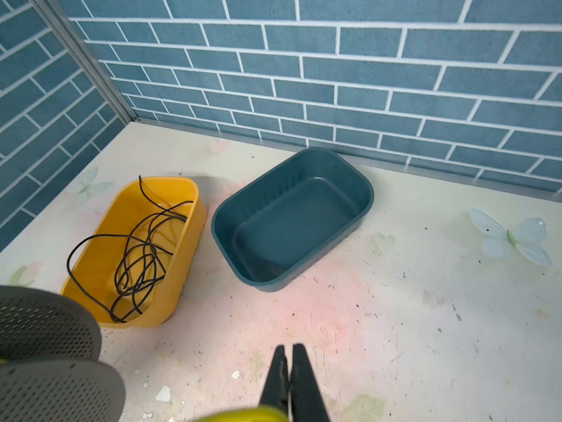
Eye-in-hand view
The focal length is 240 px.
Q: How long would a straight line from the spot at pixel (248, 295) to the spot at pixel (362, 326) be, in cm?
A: About 17.2 cm apart.
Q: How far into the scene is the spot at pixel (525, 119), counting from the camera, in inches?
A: That's 13.5 in.
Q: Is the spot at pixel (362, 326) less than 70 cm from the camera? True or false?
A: true
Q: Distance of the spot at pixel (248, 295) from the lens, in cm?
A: That's 37.1 cm.
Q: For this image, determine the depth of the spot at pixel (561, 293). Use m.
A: Approximately 0.305 m.
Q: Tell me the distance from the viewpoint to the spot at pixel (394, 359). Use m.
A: Somewhere near 0.295 m.
